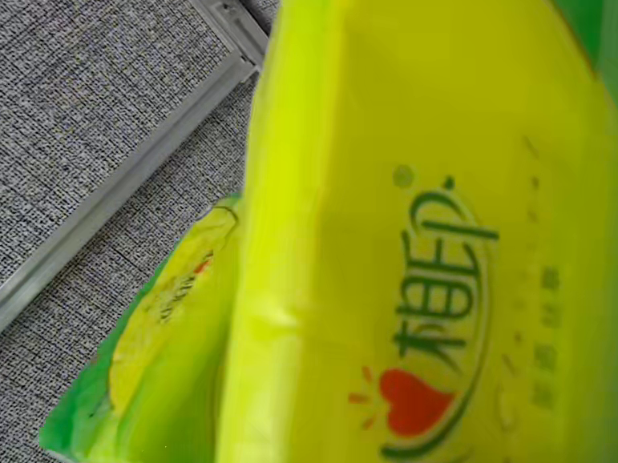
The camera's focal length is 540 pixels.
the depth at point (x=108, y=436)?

21.5 cm

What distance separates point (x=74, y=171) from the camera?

66.5 cm

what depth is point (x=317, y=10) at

5.7 cm

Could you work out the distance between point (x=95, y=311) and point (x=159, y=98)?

24.1 cm

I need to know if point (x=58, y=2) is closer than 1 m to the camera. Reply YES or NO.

YES

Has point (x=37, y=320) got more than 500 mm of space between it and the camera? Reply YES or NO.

YES

